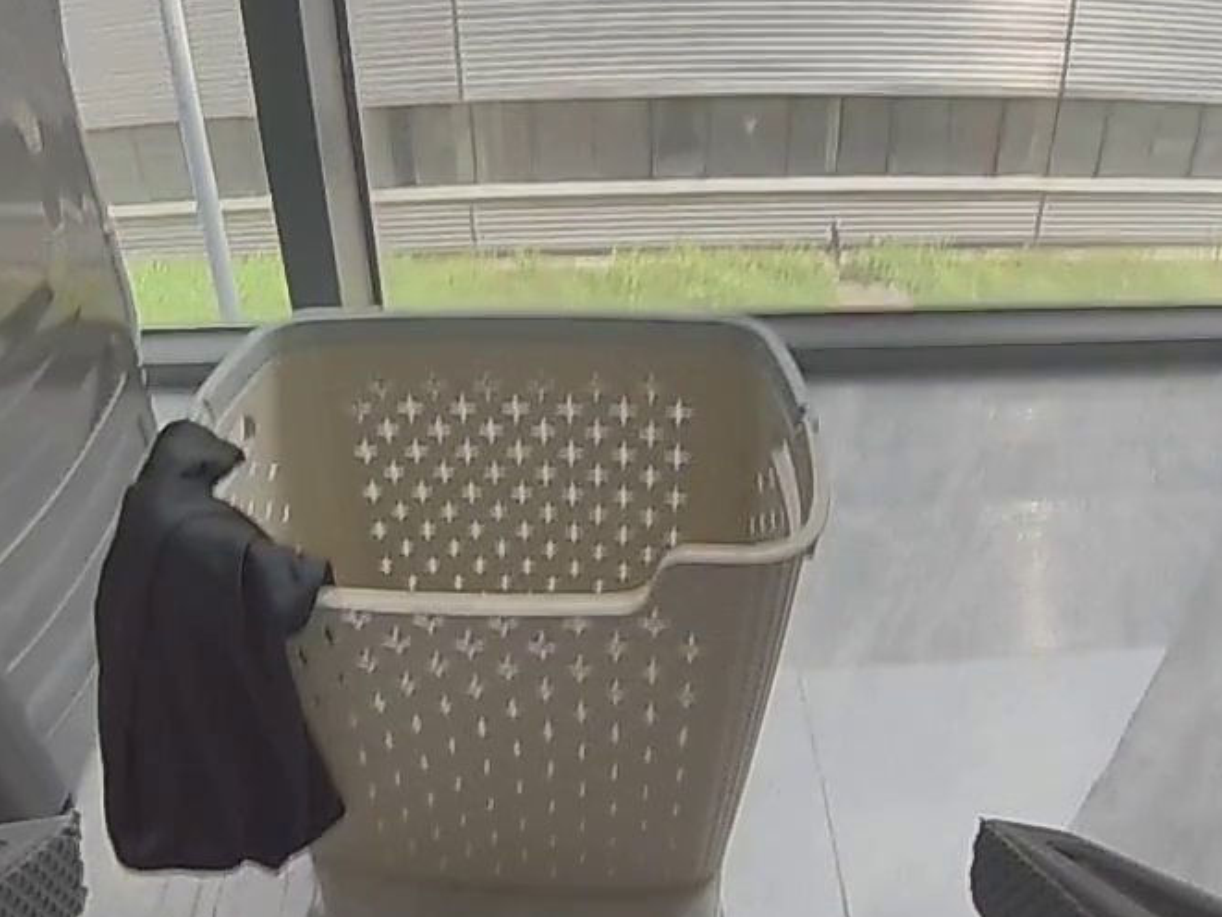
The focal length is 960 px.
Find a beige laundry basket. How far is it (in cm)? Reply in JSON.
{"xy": [566, 522], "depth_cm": 75.6}
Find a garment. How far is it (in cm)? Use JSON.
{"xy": [196, 611], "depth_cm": 47.6}
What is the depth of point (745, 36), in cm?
109.3
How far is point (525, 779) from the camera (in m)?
0.57
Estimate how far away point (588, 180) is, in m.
1.20
